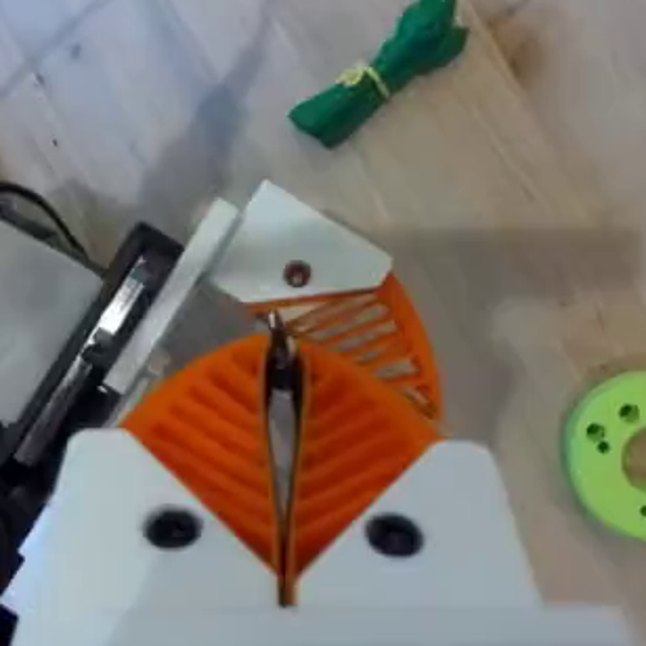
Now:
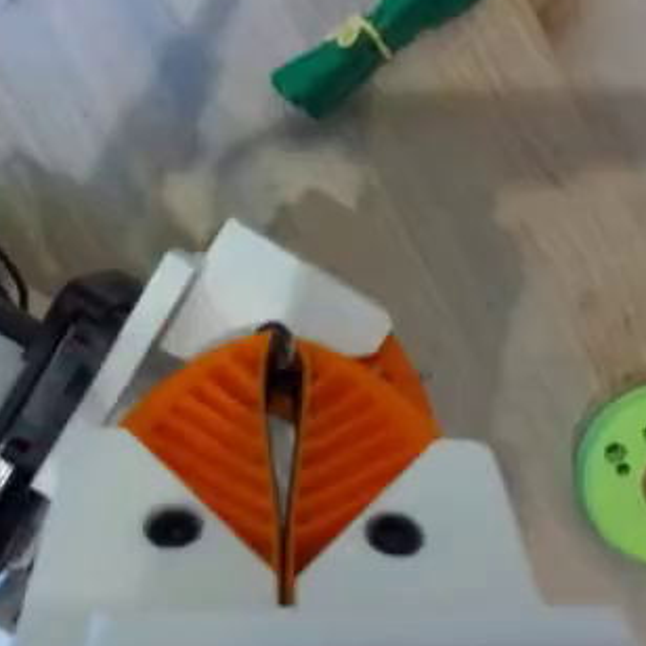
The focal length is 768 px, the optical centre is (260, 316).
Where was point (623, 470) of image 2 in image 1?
[604, 448]
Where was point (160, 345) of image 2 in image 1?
[207, 277]
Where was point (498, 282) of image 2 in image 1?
[487, 286]
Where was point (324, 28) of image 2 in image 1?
[333, 76]
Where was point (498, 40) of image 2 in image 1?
[478, 83]
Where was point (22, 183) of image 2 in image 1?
[76, 206]
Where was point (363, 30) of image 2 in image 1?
[366, 73]
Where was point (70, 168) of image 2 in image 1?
[118, 193]
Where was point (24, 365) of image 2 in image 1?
[109, 292]
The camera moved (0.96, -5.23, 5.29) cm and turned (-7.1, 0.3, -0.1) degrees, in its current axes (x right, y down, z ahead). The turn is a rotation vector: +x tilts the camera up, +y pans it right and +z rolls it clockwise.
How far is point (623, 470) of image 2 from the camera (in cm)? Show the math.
Same point in image 1: (604, 448)
Lens distortion: small
Without the rotation = (604, 448) rotated by (7.1, -0.3, 0.1) degrees = (594, 352)
Parallax in y = 352 − 470 = -118 px
Pixels from centre = 352 − 316 = 36 px
Depth = (focal length × move down − pixels from centre × move ahead) / parallax = (768 × (-5.23) − 36 × 5.29) / (-118) = (-4016.64 − 190.44) / (-118) = -4207.08 / (-118) = 35.7 cm
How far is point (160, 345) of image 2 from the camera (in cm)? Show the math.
Same point in image 1: (207, 277)
Lens distortion: small
Without the rotation = (207, 277) rotated by (7.1, -0.3, 0.1) degrees = (202, 180)
Parallax in y = 180 − 345 = -165 px
Pixels from centre = 180 − 316 = -136 px
Depth = (focal length × move down − pixels from centre × move ahead) / parallax = (768 × (-5.23) − (-136) × 5.29) / (-165) = (-4016.64 − (-719.44)) / (-165) = -3297.2 / (-165) = 20.0 cm
